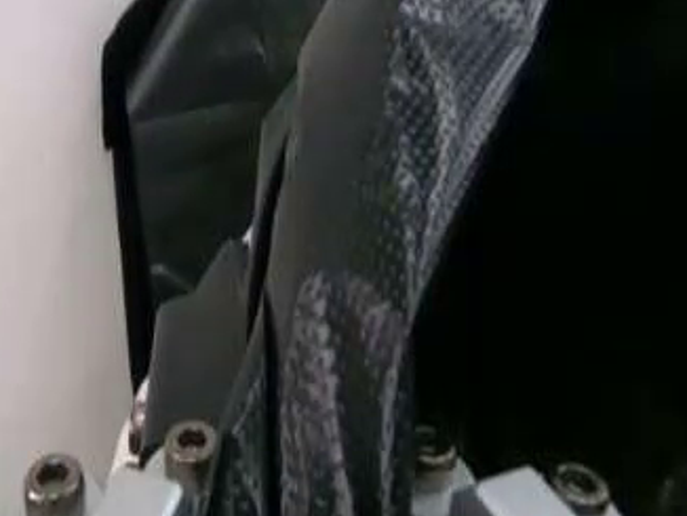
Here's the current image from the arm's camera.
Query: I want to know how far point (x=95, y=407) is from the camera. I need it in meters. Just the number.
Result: 0.400
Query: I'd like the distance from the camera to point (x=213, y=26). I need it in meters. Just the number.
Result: 0.381
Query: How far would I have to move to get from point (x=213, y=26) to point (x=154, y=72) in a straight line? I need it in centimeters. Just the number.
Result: 4.1
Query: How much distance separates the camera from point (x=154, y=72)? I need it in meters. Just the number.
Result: 0.362
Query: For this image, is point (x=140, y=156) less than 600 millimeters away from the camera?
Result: Yes.
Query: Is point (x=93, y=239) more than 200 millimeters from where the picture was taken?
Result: Yes.
